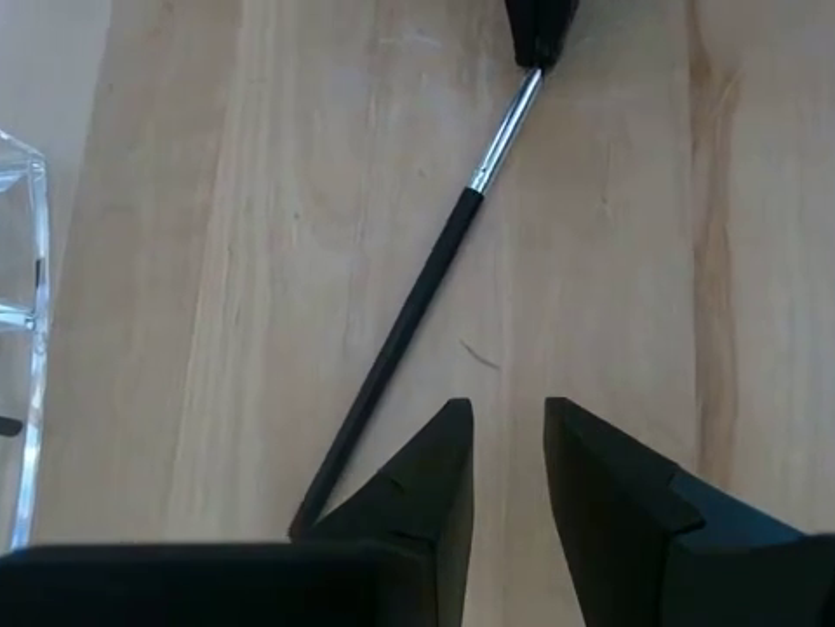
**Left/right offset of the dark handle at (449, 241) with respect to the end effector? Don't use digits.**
Left one centimetre

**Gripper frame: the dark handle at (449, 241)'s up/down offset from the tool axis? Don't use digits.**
Up two centimetres

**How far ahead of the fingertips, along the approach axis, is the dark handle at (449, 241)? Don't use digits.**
Six centimetres

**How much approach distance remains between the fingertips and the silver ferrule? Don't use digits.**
Seven centimetres

